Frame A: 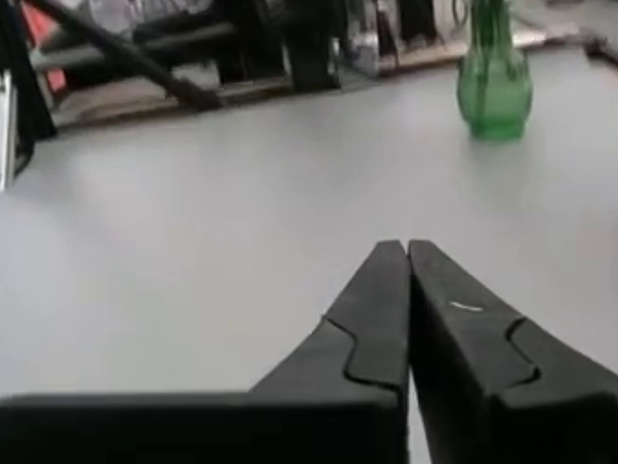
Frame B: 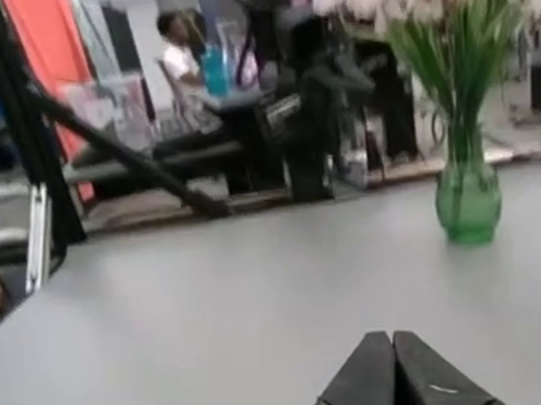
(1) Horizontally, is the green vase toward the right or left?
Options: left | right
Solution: right
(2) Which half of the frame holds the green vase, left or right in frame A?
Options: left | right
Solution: right
